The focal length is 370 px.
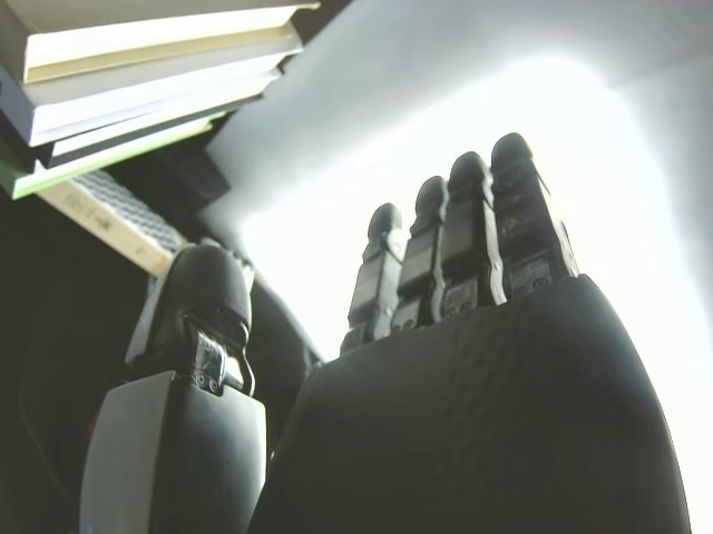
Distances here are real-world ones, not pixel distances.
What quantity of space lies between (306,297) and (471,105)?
1.266 feet

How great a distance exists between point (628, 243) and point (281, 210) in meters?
0.419

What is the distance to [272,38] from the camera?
9.61 inches

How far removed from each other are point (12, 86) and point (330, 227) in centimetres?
36.7

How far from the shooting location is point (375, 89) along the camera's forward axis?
0.374m

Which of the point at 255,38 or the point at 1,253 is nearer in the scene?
the point at 255,38

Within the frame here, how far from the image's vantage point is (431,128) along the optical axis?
0.373m

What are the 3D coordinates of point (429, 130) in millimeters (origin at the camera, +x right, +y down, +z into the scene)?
(49, -157, 375)

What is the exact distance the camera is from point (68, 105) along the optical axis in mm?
156

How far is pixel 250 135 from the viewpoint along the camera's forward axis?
1.530ft

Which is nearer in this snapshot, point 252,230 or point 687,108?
point 687,108

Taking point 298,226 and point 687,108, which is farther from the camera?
point 298,226

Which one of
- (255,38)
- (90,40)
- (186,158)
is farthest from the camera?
(186,158)

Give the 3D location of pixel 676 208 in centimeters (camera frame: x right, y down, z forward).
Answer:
(26.6, -6.8, 32.7)

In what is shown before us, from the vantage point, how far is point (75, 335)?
58.6cm

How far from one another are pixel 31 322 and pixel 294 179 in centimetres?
48.0

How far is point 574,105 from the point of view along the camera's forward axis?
313 mm

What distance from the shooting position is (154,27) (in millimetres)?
162

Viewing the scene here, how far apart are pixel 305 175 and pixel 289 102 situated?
84 millimetres

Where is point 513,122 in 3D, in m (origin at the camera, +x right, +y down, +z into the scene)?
(0.122, -0.150, 0.340)

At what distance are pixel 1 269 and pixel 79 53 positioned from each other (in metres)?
0.567

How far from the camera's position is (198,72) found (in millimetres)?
208

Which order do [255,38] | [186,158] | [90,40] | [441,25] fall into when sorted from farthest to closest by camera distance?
1. [186,158]
2. [441,25]
3. [255,38]
4. [90,40]
